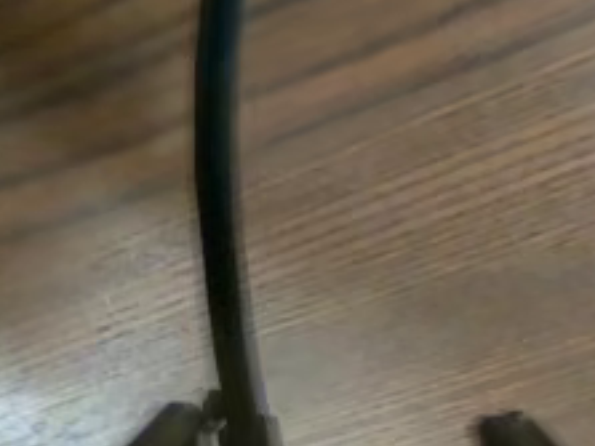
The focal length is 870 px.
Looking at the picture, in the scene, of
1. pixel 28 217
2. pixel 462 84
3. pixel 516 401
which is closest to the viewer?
pixel 462 84

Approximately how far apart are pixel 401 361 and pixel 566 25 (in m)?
0.07

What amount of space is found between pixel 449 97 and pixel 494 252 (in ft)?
0.11

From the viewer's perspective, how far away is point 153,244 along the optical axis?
15.2cm

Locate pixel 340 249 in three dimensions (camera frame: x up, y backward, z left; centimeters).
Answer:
(-0.4, -15.1, -0.8)

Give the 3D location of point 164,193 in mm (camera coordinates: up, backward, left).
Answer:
(5, -145, 22)

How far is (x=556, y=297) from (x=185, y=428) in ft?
0.29

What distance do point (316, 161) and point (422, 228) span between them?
23mm

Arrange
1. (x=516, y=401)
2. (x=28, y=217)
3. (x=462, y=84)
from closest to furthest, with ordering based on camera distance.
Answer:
(x=462, y=84)
(x=28, y=217)
(x=516, y=401)

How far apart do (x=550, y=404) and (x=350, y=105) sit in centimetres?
8.1

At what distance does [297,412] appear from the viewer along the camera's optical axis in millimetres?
179

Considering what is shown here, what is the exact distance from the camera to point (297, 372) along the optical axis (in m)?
0.17

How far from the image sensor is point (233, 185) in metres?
0.14

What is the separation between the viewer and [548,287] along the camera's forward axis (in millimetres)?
154

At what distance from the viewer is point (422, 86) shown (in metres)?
0.13

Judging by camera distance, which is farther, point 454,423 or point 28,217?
point 454,423

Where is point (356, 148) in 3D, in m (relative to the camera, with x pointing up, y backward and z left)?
(0.012, -0.136, -0.010)

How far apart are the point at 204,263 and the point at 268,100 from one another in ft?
0.11

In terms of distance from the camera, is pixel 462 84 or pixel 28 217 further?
pixel 28 217

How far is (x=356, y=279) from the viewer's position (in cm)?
15.5

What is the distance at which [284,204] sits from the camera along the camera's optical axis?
144 millimetres

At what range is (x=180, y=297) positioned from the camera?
0.525 feet
